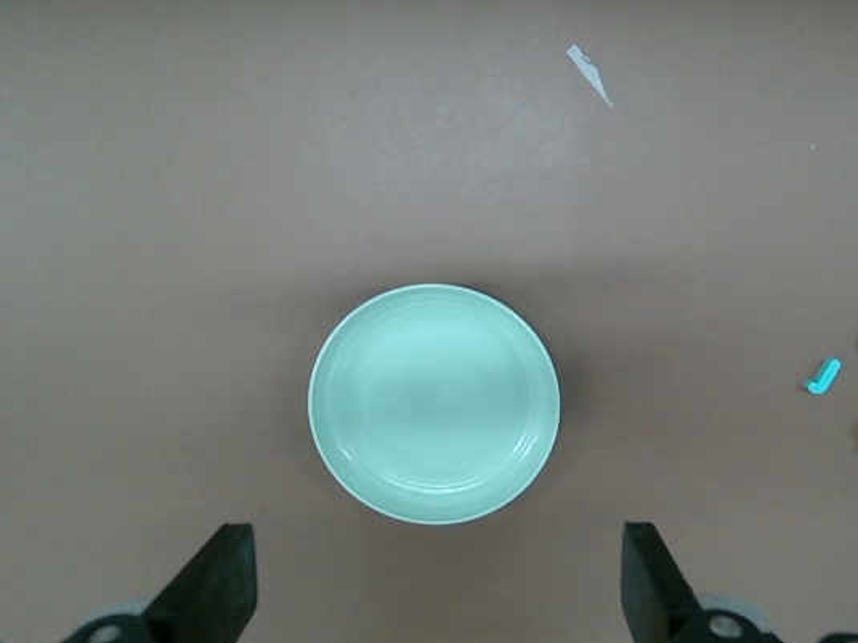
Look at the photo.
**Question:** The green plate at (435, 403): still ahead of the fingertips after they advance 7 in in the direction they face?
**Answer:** Yes

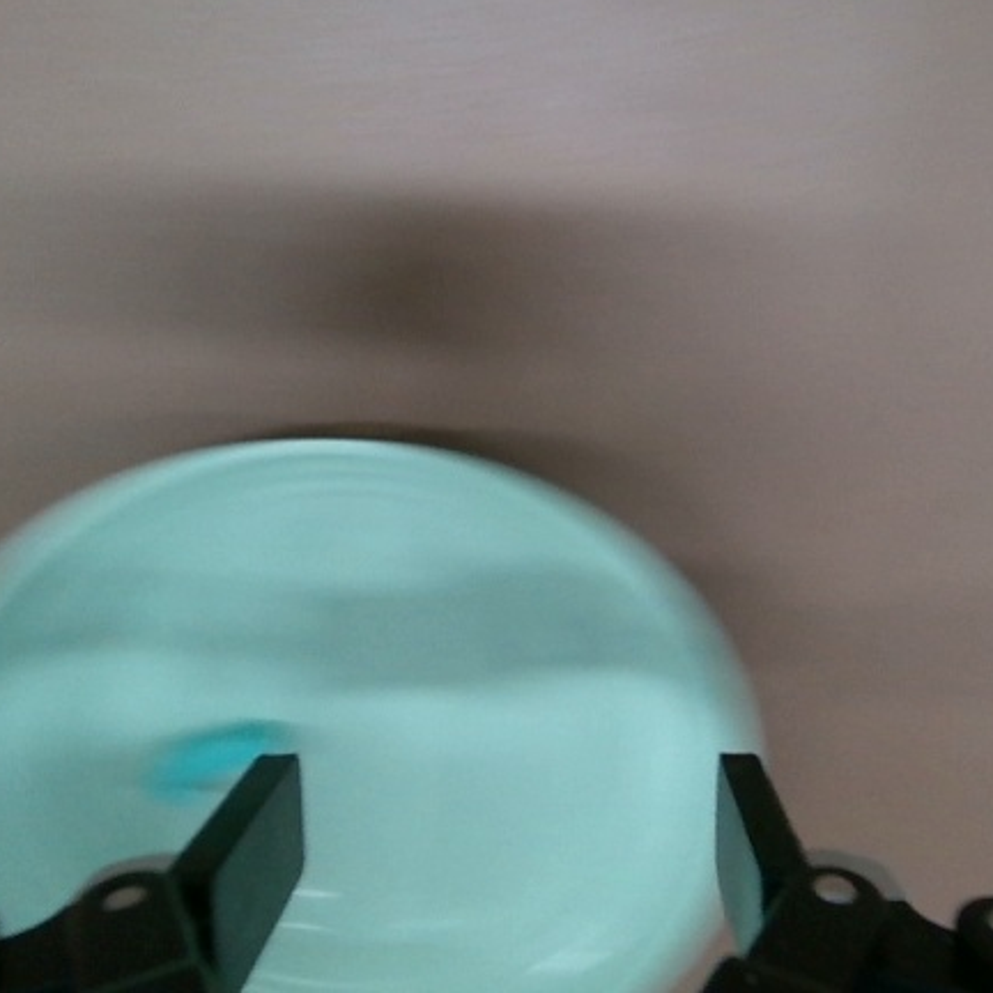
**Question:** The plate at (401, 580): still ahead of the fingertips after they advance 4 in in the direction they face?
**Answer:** No

